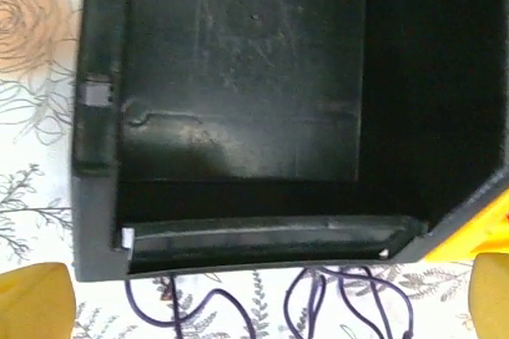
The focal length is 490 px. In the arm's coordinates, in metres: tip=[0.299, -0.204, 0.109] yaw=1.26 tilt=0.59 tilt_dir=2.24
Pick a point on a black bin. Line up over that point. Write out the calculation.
Black bin: pixel (231, 15)
Where the gripper would land: (207, 228)
Gap right in the image ≈ 0.020 m
Gap up in the image ≈ 0.071 m
Image right, in the arm's axes = (cos(yaw), sin(yaw)) = (cos(1.26), sin(1.26)) = (0.306, 0.952)
Image up, in the arm's axes = (-sin(yaw), cos(yaw)) = (-0.952, 0.306)
Move = gap right · image right + gap up · image up = 0.020 · (0.306, 0.952) + 0.071 · (-0.952, 0.306) = (-0.061, 0.041) m
New position = tip + move = (0.299, -0.204) + (-0.061, 0.041) = (0.238, -0.163) m
Length of the move = √((-0.061)² + 0.041²) = 0.073 m
Already lined up (within 0.02 m)? 0.073 ≥ 0.02, so no
